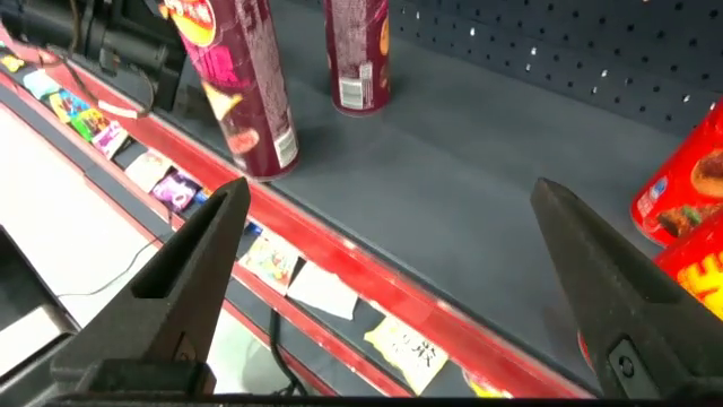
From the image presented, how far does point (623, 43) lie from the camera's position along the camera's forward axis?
0.359 meters

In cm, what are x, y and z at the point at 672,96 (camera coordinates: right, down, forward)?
(30.6, -10.9, 36.4)

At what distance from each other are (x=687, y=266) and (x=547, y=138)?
251 mm

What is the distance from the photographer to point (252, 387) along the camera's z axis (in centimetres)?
110.5

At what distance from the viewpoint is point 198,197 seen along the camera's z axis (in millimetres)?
878

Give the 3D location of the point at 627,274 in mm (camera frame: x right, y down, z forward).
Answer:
(62, 16, 87)

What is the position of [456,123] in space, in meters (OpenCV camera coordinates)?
(0.104, -0.089, 0.398)

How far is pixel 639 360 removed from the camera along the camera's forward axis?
0.239ft

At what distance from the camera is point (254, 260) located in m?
0.771

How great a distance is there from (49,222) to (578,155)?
1.857 meters

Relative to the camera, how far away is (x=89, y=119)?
0.992 m

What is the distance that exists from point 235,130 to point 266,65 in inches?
2.49

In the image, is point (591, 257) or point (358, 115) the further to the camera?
point (358, 115)

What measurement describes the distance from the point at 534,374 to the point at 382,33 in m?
0.298

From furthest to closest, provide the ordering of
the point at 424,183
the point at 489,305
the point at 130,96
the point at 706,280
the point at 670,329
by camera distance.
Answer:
the point at 130,96 > the point at 424,183 > the point at 489,305 > the point at 706,280 > the point at 670,329

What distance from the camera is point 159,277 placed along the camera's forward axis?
0.270 feet

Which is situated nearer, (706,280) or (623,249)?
(623,249)

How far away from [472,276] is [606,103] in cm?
27.3

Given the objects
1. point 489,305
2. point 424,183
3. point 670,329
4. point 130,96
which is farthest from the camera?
point 130,96

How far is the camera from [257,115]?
0.297 m

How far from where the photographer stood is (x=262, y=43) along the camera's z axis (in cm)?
26.2

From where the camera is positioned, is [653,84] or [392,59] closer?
[653,84]

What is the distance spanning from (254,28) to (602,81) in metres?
0.358
